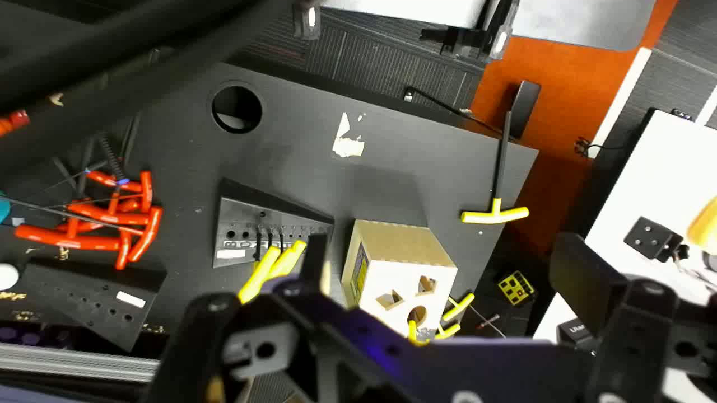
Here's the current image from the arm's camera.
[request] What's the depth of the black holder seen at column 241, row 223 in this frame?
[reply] roughly 652 mm
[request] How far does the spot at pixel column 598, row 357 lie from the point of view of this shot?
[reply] roughly 81 mm
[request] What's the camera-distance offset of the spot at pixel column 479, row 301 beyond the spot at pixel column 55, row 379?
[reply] roughly 1115 mm
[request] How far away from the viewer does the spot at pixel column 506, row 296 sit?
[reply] roughly 1722 mm
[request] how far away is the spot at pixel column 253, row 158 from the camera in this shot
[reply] roughly 653 mm
